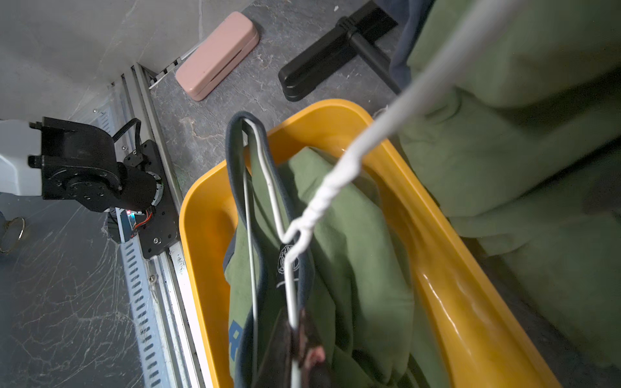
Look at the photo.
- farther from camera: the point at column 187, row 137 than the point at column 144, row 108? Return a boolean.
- false
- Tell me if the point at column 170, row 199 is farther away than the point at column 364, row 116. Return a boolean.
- true
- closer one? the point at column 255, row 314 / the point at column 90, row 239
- the point at column 255, row 314
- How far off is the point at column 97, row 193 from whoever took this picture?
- 0.27 metres
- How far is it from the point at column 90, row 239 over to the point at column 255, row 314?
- 0.40 metres
